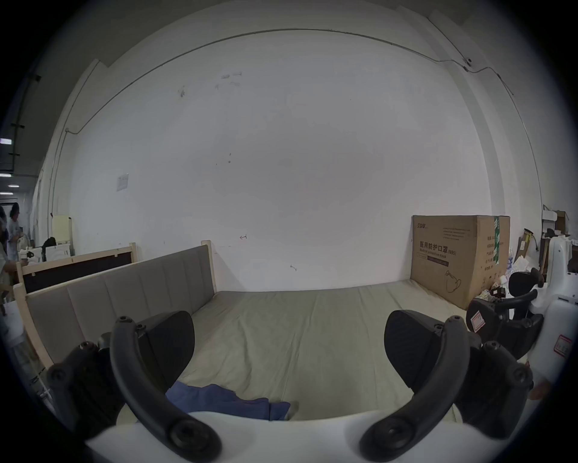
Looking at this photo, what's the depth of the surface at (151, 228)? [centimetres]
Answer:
116.8 cm
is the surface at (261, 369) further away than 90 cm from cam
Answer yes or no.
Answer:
no
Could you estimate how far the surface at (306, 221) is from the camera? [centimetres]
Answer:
111.9 cm
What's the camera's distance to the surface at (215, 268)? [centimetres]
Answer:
116.4 cm
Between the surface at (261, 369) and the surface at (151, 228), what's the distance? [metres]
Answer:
1.400 m
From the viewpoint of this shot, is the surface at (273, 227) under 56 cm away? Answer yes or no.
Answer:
no
